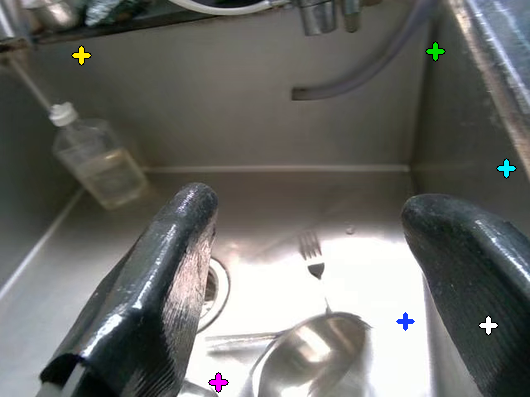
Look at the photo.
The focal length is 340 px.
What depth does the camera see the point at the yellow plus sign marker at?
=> 41.3 cm
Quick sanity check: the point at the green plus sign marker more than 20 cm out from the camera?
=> yep
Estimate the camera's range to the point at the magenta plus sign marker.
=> 31.5 cm
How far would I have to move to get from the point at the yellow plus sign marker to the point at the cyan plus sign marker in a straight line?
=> 45.9 cm
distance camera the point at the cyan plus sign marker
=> 14.6 cm
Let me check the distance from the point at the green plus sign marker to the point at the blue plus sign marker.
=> 24.0 cm
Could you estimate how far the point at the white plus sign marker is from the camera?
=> 6.6 cm
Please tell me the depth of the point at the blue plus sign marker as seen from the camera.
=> 30.9 cm
